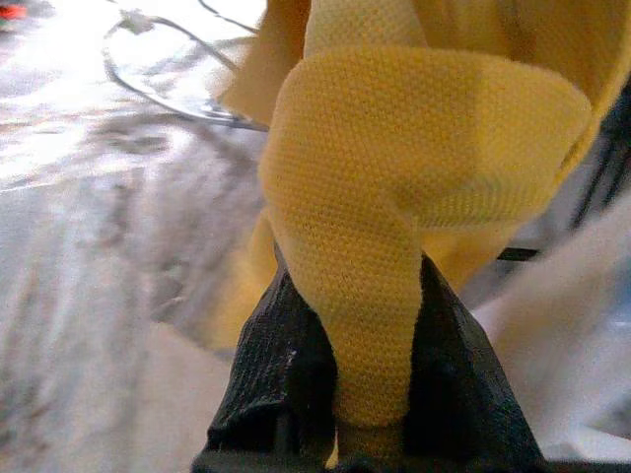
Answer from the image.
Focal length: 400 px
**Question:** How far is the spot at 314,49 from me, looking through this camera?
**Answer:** 67 mm or so.

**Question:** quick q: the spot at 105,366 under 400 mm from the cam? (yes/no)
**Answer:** No.

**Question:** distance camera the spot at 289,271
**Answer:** The depth is 62 mm.

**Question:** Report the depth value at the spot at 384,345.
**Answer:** That's 57 mm.

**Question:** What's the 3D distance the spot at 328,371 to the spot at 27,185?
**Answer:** About 1275 mm, straight-line.

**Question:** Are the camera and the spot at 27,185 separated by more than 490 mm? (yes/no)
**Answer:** Yes.

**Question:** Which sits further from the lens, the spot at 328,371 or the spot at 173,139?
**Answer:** The spot at 173,139, by depth.

